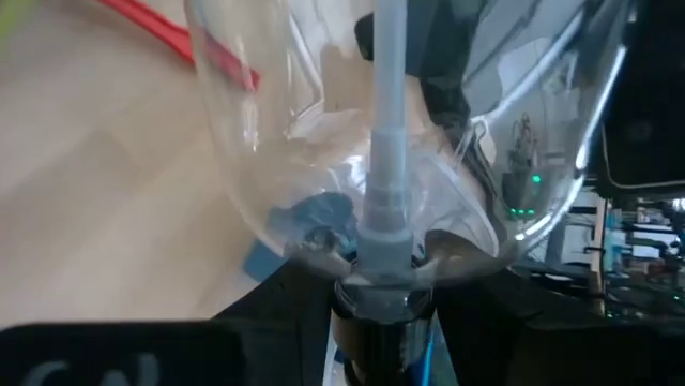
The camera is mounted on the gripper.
**Question:** As seen in the photo, which lies farther from the camera: the surface at column 153, row 100 or the surface at column 49, row 118?
(A) the surface at column 153, row 100 (B) the surface at column 49, row 118
**Answer:** (A)

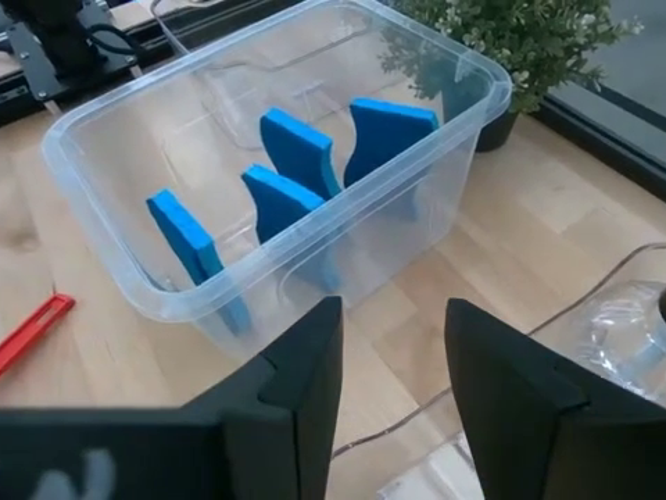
**Question:** As seen in the photo, which lies farther from the camera: the surface at column 590, row 132 or the surface at column 46, row 54?
(A) the surface at column 590, row 132 (B) the surface at column 46, row 54
**Answer:** (B)

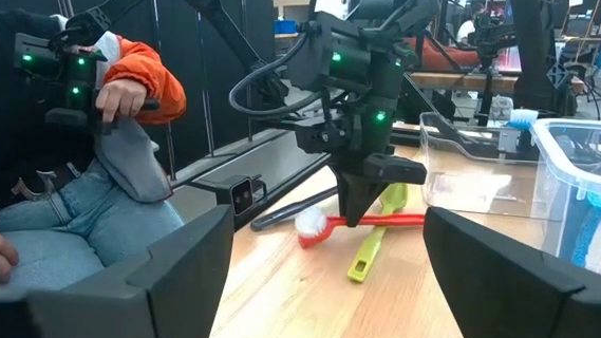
**Question:** As seen in the photo, which lies farther from the camera: the surface at column 396, row 20 or the surface at column 191, row 333?
(A) the surface at column 396, row 20 (B) the surface at column 191, row 333
**Answer:** (A)

